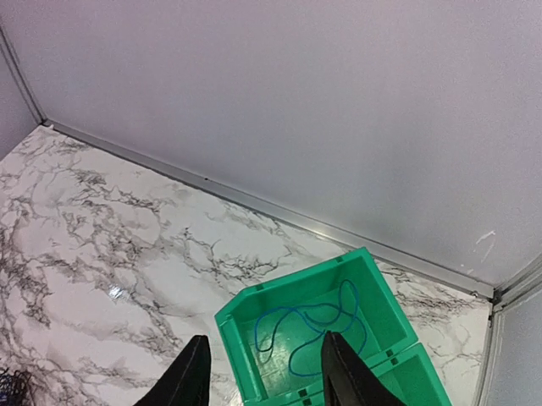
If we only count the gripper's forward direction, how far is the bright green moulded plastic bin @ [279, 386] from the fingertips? ~0.101 m
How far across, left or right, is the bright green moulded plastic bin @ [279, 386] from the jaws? 0.017 m right
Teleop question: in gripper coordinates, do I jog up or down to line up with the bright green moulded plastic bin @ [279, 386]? down
